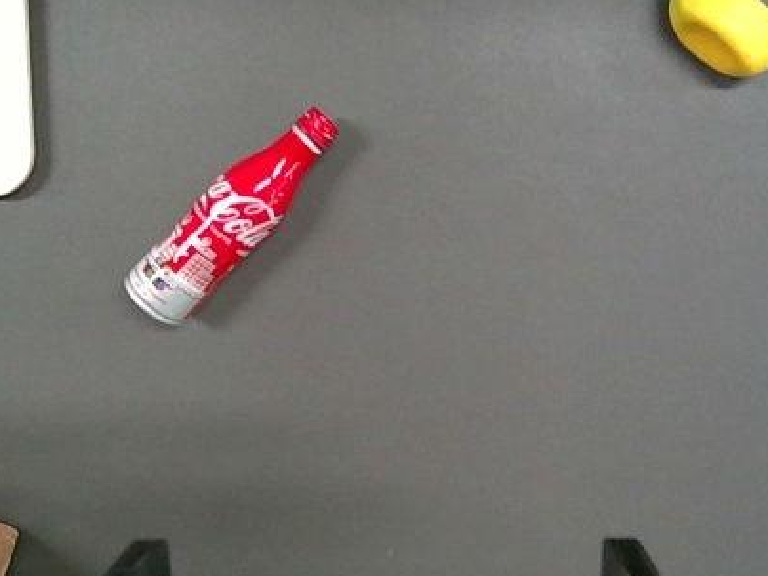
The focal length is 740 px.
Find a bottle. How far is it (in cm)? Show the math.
Location: (244, 205)
Opposite edges: (143, 310), (327, 119)
Apparent size = √((327 - 143)² + (310 - 119)²) = 265 px
True size ≈ 18.7 cm
Depth = focal length × true size / apparent size = 740 × 18.7 / 265 = 52.2 cm
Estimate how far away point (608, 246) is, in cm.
56.5
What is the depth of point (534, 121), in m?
0.554
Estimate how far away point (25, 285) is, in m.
0.569
